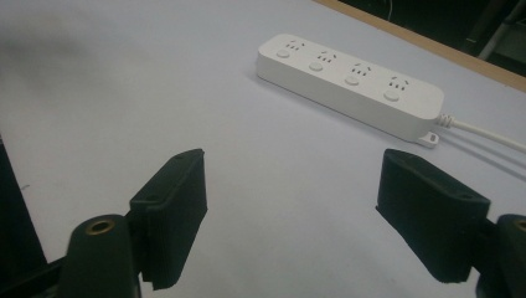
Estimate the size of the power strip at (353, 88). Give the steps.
Real size ≈ 18.8 cm
Edge pixels: (259, 54), (436, 118)
Size in the image = √((436 − 259)² + (118 − 54)²) = 188 px
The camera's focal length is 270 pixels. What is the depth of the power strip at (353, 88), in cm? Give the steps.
Distance = focal length × real size ÷ size in the image = 270 × 18.8 ÷ 188 = 27.0 cm
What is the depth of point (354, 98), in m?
0.270
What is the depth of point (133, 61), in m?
0.328
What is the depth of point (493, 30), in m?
1.368
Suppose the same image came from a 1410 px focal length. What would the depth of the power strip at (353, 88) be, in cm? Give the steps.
Distance = focal length × real size ÷ size in the image = 1410 × 18.8 ÷ 188 = 141.0 cm
